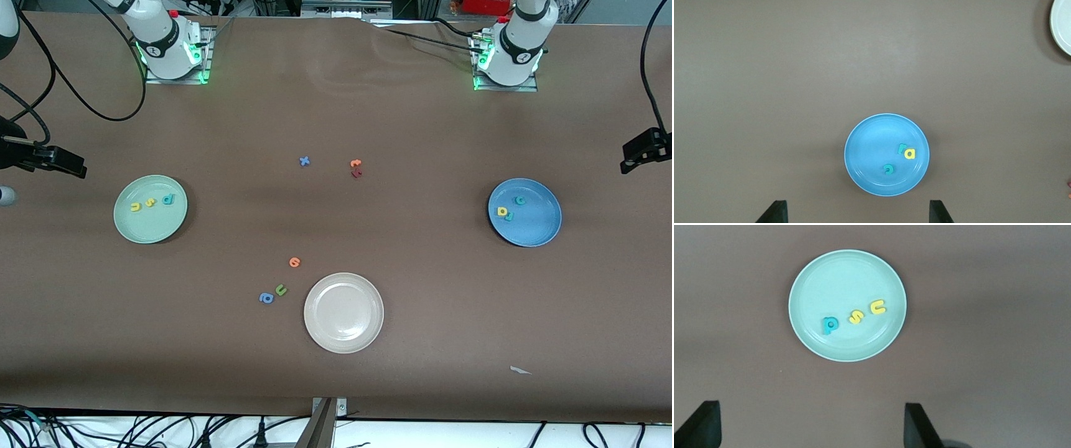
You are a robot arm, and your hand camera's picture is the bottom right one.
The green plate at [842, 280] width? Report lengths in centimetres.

20.0 cm

